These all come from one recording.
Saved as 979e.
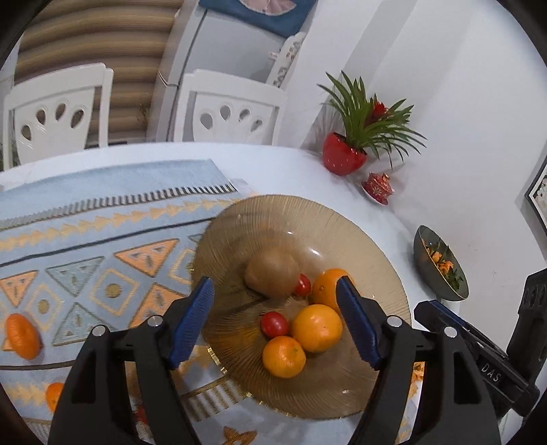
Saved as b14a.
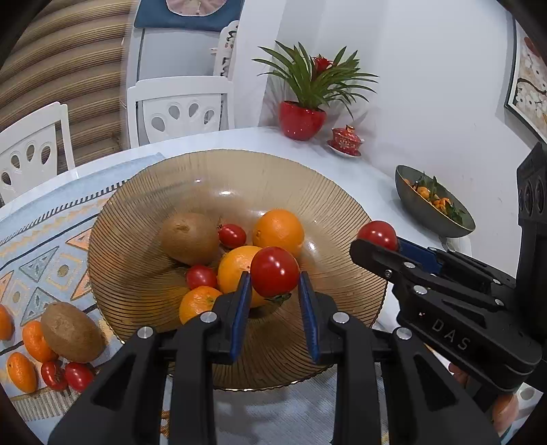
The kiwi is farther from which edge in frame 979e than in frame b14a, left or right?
left

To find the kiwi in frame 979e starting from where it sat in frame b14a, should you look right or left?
right

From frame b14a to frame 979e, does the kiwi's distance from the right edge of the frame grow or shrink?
shrink

